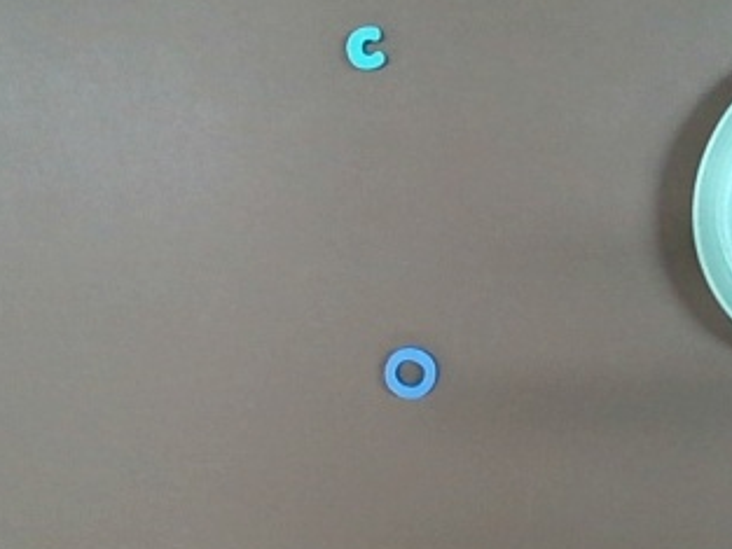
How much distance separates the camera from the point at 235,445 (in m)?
0.58

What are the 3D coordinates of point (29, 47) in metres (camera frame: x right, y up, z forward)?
(-0.205, 0.137, 0.558)

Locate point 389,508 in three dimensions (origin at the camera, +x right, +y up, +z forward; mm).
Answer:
(15, -154, 588)

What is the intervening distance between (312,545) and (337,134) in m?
0.27

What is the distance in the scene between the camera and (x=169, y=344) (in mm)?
578

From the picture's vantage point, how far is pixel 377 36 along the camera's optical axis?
55.3cm

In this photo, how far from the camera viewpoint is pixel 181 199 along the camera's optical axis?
0.57 m

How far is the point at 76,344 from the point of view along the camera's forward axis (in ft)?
1.90

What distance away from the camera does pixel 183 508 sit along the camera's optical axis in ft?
1.93

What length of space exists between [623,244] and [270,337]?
23.0cm

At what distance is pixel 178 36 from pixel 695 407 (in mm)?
400

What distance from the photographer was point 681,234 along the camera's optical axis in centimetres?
56.8

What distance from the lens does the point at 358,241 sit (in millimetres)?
570

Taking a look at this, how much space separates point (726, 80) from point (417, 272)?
221 mm
